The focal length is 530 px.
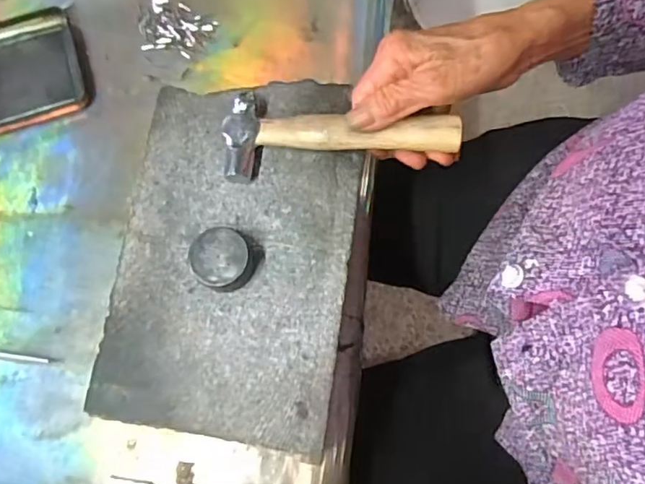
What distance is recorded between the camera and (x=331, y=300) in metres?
0.33

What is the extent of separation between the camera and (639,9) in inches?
11.83

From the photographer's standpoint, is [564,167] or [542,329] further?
[564,167]

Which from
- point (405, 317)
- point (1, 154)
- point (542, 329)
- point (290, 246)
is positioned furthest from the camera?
point (405, 317)

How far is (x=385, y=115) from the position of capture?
32.5 cm

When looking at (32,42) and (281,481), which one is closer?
(281,481)

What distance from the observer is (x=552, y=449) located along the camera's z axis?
1.016ft

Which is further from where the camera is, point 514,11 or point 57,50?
point 57,50

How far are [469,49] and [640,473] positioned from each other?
23.0 centimetres

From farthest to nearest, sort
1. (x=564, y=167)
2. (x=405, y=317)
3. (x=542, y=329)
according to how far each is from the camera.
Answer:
1. (x=405, y=317)
2. (x=564, y=167)
3. (x=542, y=329)

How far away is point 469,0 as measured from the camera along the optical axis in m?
1.08

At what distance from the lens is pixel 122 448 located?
0.38 m

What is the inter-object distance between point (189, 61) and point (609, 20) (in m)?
0.32

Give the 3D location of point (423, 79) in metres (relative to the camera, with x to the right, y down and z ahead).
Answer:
(0.058, -0.093, 0.306)

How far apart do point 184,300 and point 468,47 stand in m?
0.23

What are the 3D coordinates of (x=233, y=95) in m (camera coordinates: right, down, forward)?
(-0.063, -0.103, 0.379)

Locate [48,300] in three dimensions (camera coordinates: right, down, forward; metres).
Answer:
(-0.214, 0.046, 0.411)

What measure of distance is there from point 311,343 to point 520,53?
0.21 m

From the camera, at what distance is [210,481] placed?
368mm

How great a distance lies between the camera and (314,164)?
362mm

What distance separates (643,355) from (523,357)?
0.254 feet

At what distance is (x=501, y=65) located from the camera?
0.30 metres

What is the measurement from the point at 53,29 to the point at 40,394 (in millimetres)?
319
